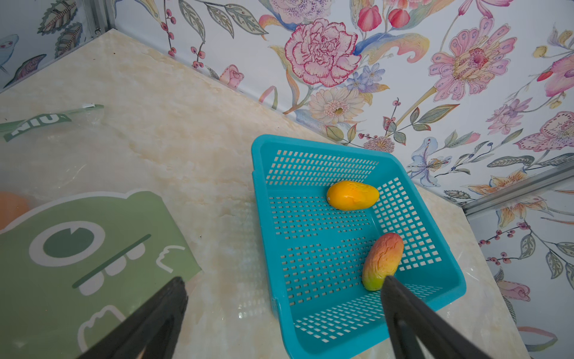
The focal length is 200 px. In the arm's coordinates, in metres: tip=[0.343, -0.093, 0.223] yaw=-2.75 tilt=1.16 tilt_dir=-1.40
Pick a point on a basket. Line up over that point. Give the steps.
Basket: at (320, 240)
Going straight down, the gripper lands at: (208, 318)
Offset right in the image ≈ 0.173 m
Offset up in the image ≈ 0.115 m
Image right, in the arm's axes = (cos(yaw), sin(yaw)) = (cos(-2.75), sin(-2.75)) = (-0.924, -0.382)
Image up, in the arm's axes = (-sin(yaw), cos(yaw)) = (0.382, -0.924)
Move = offset right × image right + offset up × image up = 0.173 × (-0.924, -0.382) + 0.115 × (0.382, -0.924) = (-0.116, -0.172) m
New position = tip + move = (0.343, -0.093) + (-0.116, -0.172) = (0.227, -0.265) m
Distance to move = √((-0.116)² + (-0.172)²) = 0.207 m
Already lined up (within 0.02 m)? 0.207 ≥ 0.02, so no
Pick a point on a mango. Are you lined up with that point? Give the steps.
Mango: at (385, 255)
Going straight down, the gripper lands at: (208, 318)
Offset right in the image ≈ 0.276 m
Offset up in the image ≈ 0.089 m
Image right, in the arm's axes = (cos(yaw), sin(yaw)) = (cos(-2.75), sin(-2.75)) = (-0.924, -0.382)
Image up, in the arm's axes = (-sin(yaw), cos(yaw)) = (0.382, -0.924)
Move = offset right × image right + offset up × image up = 0.276 × (-0.924, -0.382) + 0.089 × (0.382, -0.924) = (-0.221, -0.188) m
New position = tip + move = (0.343, -0.093) + (-0.221, -0.188) = (0.122, -0.281) m
Distance to move = √((-0.221)² + (-0.188)²) = 0.290 m
Lined up (within 0.02 m)? 0.290 ≥ 0.02, so no
